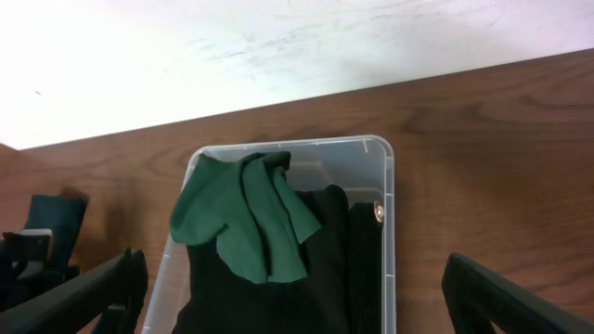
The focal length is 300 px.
(1) right or left: where does the green garment at (239, 205) have to go to get to the container at (347, 161)?
Solution: right
(2) Using the green garment at (239, 205) as the anchor, say whether the black garment at (364, 254) is right or left of it in the image.
Solution: right
(3) Tell me if the container at (347, 161) is up or down from the black garment at (364, 254) in this photo.
Solution: up
(4) Would a 400 mm advance of the gripper leave its fingertips short of the spot where they're even with the green garment at (239, 205)?
Solution: no
